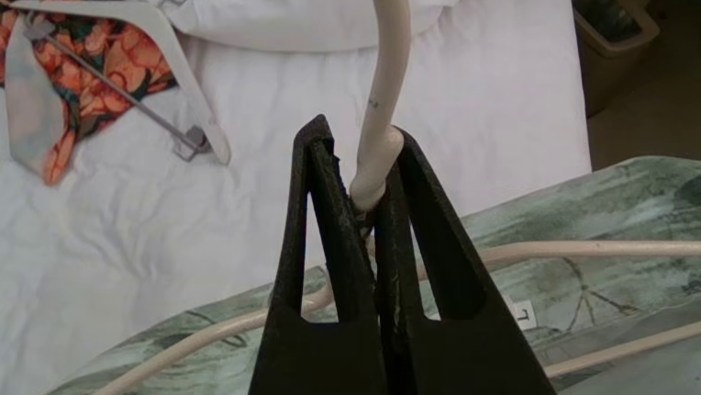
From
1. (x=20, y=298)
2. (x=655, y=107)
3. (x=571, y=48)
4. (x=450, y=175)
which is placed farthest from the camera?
(x=655, y=107)

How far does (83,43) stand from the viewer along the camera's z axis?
0.862 m

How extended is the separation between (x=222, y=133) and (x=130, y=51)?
0.197 metres

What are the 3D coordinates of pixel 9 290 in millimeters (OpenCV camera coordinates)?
(-425, 116, 713)

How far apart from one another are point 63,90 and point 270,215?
1.166 ft

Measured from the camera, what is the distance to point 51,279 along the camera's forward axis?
2.383ft

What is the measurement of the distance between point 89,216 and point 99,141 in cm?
11.8

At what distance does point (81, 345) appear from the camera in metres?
0.689

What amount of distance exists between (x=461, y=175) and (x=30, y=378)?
59.3 cm

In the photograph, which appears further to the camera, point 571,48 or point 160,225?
point 571,48

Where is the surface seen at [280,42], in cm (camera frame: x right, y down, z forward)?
(-10.9, -23.5, 88.2)

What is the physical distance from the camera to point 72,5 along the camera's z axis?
0.857 metres

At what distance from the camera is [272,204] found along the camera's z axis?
2.602 feet

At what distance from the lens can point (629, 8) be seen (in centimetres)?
142.9

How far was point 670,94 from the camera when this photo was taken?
158.2cm

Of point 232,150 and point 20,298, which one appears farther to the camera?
point 232,150

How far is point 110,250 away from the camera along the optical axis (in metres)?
0.752
